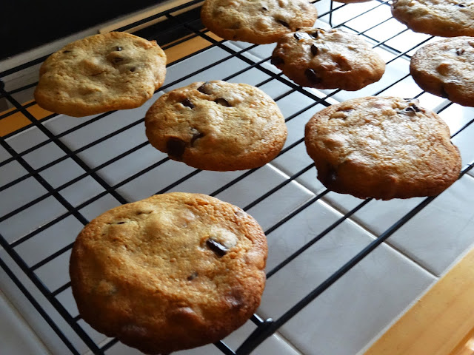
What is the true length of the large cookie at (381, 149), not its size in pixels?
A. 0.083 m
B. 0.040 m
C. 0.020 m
A.

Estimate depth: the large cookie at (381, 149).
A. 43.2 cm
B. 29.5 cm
A.

